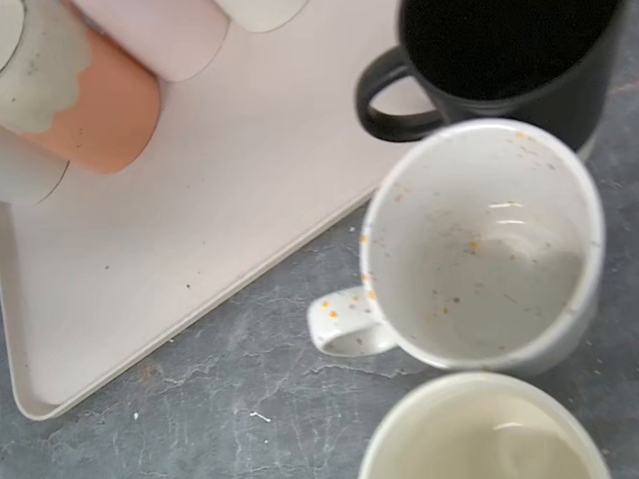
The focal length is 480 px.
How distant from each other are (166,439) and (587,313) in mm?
283

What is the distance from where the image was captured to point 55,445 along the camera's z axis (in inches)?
15.06

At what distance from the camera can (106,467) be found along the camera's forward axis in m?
0.35

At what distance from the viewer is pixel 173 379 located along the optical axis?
0.34m

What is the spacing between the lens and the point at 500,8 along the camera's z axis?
0.23 meters

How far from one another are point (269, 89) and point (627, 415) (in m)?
0.31

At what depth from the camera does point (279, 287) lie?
1.058ft

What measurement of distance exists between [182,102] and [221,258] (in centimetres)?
13.4

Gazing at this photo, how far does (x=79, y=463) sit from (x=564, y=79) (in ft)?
1.25

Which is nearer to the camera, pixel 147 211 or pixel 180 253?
pixel 180 253

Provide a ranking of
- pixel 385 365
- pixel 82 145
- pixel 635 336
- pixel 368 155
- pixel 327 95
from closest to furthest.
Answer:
pixel 635 336, pixel 385 365, pixel 368 155, pixel 327 95, pixel 82 145

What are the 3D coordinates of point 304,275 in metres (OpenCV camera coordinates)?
(-0.007, 0.023, 0.315)

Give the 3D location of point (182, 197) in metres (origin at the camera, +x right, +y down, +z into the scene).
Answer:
(-0.096, -0.026, 0.386)

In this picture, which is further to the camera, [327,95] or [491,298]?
[327,95]

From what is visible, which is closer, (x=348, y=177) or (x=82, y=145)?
(x=348, y=177)

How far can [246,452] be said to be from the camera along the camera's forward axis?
0.986ft

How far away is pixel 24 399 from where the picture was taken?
0.40m

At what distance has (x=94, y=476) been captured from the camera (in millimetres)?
356

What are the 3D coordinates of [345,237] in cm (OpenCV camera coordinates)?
(1.9, 0.0, 30.8)

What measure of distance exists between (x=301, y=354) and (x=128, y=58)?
255 millimetres

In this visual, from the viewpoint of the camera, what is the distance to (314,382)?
11.43 inches

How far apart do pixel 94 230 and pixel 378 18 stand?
0.875ft

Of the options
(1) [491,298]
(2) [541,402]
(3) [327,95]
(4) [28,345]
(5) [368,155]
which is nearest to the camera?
(2) [541,402]
